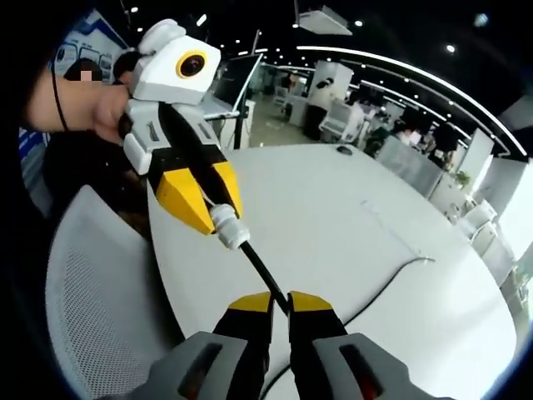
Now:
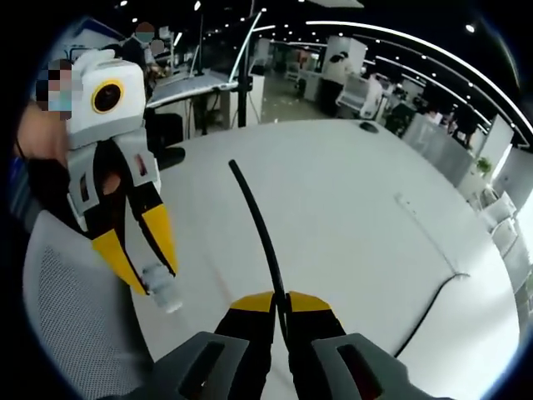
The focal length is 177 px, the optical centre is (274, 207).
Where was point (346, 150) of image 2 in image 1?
[321, 168]
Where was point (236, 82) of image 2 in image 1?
[237, 112]
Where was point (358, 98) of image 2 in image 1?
[340, 123]
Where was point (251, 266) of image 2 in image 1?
[251, 240]
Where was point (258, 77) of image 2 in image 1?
[251, 103]
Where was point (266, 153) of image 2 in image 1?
[258, 170]
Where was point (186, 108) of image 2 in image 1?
hidden
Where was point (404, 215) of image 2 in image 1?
[367, 215]
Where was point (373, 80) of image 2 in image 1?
[356, 106]
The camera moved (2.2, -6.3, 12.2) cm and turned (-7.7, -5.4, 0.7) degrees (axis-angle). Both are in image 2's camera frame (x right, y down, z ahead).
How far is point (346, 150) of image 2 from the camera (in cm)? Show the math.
In image 1: (321, 168)
Lens distortion: too large to triangulate
Depth by eye ≈ 50.6 cm
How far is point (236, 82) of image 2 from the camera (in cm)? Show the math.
In image 1: (237, 112)
Lens distortion: too large to triangulate
Depth by eye ≈ 39.9 cm
